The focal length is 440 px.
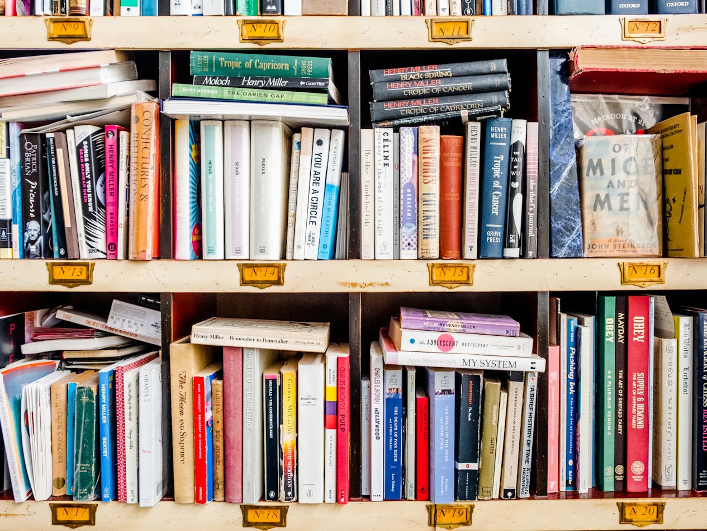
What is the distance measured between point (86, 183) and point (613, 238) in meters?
1.22

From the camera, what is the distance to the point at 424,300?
1.33 meters

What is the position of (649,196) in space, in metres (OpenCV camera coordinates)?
(0.68, -0.16, 1.03)

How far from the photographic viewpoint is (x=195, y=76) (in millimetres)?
959

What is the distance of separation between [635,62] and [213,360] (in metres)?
1.22

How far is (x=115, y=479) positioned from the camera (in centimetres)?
100

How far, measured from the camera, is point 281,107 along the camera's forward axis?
953 millimetres

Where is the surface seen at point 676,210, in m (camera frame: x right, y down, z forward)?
(0.73, -0.12, 1.01)

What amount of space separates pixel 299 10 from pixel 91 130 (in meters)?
0.55

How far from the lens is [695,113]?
1.12 meters

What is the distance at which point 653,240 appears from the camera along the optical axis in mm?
1033

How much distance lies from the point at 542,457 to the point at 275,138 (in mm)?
954

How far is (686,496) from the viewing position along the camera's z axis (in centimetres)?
103

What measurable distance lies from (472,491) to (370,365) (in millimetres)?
364

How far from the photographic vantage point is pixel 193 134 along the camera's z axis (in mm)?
997

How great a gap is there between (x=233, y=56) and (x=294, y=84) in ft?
0.48

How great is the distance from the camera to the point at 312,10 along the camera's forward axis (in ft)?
3.25

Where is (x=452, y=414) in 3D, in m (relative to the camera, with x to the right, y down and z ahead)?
(0.22, 0.34, 1.00)
